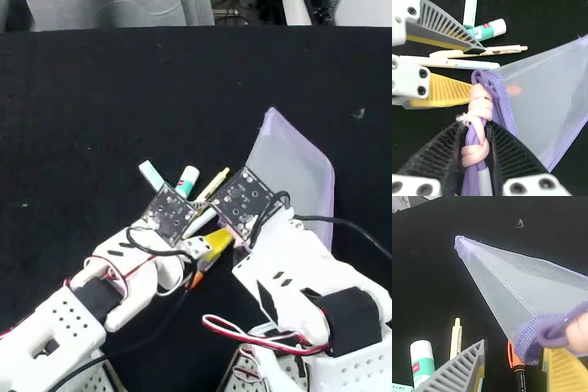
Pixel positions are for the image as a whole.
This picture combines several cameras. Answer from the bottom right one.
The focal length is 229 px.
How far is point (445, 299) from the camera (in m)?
0.311
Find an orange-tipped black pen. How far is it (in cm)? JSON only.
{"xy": [520, 390], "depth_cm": 22.3}
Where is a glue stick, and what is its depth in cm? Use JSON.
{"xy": [423, 359], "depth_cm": 22.6}
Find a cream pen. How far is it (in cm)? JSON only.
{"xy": [454, 339], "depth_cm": 26.0}
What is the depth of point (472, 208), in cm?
48.3
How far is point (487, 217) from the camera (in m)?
0.462
